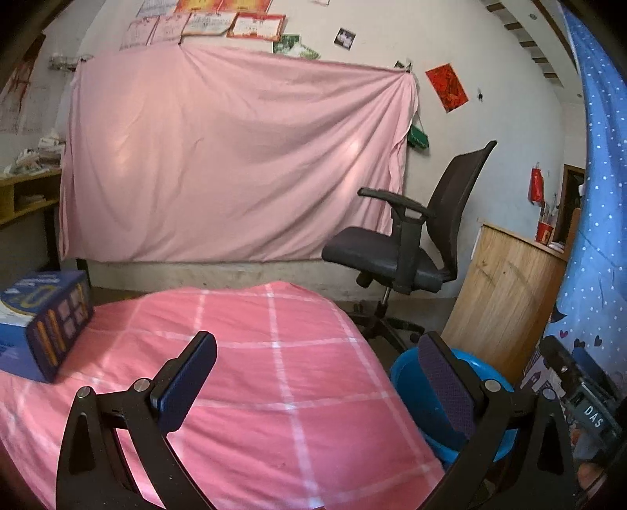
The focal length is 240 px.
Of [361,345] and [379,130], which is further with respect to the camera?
[379,130]

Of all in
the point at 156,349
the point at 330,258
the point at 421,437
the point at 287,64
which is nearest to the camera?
the point at 421,437

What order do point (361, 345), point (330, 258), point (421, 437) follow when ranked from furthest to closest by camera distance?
point (330, 258) > point (361, 345) > point (421, 437)

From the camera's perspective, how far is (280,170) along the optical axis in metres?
1.061

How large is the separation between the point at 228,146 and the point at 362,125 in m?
0.670

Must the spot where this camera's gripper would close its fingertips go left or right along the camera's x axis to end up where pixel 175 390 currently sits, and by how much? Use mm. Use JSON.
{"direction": "left", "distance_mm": 47}

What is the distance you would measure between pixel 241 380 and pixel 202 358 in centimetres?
15.5

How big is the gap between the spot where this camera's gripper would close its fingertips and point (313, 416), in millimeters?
123

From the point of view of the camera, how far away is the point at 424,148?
1.150 metres

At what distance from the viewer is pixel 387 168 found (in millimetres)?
1166

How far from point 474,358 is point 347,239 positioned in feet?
1.985

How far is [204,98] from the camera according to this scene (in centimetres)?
82.8

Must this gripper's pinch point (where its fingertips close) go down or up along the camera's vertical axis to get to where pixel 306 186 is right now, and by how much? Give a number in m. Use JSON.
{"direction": "up", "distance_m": 0.408}

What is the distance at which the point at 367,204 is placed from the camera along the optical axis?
48.16 inches

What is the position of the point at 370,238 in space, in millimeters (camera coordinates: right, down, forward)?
(228, -108, 959)

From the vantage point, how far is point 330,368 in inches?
10.16

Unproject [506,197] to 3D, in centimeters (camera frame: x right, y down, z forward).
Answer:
(169.1, -59.6, 155.6)

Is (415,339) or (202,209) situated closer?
(202,209)

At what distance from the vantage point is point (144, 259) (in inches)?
39.74

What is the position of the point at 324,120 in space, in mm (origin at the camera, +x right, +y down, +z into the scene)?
(47, -694, 1012)

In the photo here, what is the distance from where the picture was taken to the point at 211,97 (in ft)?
2.744

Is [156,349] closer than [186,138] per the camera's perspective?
Yes

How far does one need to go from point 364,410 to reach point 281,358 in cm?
11.2

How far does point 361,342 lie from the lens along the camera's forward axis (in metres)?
0.316

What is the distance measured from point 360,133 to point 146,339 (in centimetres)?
121.4

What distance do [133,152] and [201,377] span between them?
4.001ft

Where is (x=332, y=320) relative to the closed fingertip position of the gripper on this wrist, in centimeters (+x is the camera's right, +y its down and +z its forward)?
(2.6, 4.8, 22.0)
